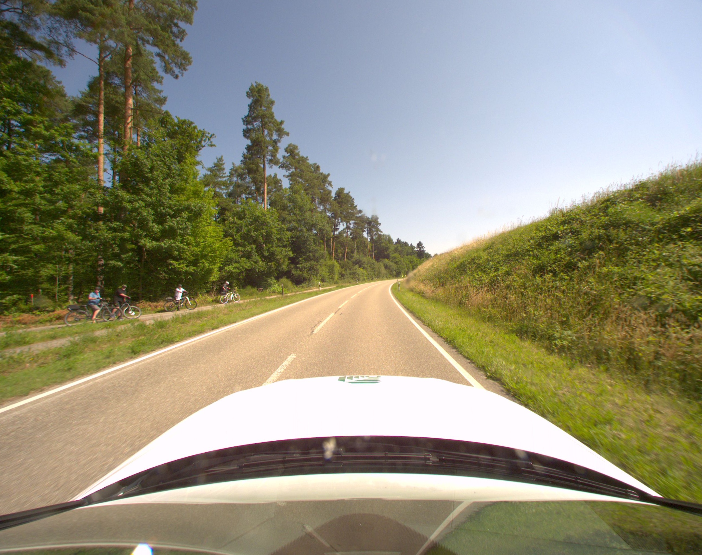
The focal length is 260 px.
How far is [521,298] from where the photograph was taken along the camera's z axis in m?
8.63

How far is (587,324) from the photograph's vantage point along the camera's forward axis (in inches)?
208

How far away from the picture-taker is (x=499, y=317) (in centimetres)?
803

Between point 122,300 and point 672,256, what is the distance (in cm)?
2016

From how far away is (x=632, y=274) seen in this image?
17.9 feet

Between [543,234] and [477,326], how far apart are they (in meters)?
7.02

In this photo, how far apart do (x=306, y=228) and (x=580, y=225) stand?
35633mm

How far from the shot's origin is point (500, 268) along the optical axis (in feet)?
37.3

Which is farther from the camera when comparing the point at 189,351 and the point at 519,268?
the point at 519,268

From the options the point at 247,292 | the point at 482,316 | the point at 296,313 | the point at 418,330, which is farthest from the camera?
the point at 247,292

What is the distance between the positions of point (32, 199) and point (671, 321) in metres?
22.8

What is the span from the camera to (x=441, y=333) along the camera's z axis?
6730mm

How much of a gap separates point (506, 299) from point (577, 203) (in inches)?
309

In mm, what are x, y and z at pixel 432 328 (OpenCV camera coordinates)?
(2165, 1476, 7421)

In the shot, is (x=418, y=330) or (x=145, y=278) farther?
(x=145, y=278)

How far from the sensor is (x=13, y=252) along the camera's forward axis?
12.7 m

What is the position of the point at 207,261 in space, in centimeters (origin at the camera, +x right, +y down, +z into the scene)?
(-1141, -105, 2015)

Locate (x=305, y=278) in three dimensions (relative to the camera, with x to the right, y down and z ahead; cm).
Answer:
(-812, 41, 4271)

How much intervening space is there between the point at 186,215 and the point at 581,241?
64.4 feet

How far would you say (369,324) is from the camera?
8.31 meters

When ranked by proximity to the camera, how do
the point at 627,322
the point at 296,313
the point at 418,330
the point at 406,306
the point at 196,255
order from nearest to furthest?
the point at 627,322 → the point at 418,330 → the point at 296,313 → the point at 406,306 → the point at 196,255

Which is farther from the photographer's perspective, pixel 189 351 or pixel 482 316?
pixel 482 316

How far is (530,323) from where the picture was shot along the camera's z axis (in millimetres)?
6718
